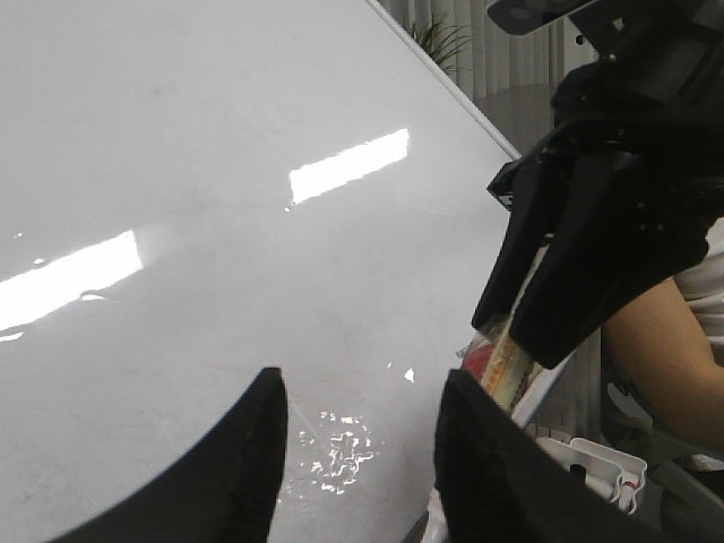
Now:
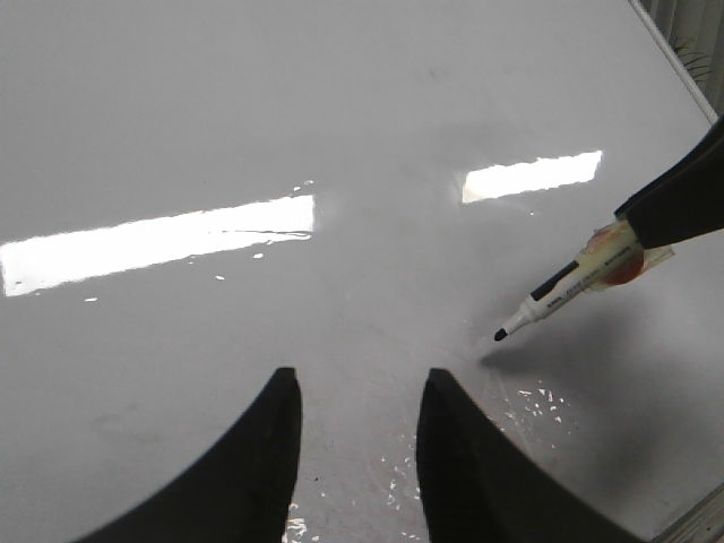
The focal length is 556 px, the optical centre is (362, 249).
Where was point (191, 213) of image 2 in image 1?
out of view
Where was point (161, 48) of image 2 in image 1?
out of view
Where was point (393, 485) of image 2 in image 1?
hidden
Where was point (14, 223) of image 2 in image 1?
out of view
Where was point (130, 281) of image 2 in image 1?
out of view
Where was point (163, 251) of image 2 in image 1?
out of view
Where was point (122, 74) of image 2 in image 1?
out of view
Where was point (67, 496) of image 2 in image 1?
out of view
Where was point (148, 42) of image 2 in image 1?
out of view
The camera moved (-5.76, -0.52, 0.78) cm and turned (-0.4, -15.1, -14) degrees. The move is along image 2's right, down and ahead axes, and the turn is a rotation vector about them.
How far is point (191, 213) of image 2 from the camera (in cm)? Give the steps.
In image 1: out of view, so can't triangulate
Estimated depth ~ 26.7 cm
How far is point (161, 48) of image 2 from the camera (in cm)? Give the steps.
In image 1: out of view, so can't triangulate
Estimated depth ~ 30.2 cm
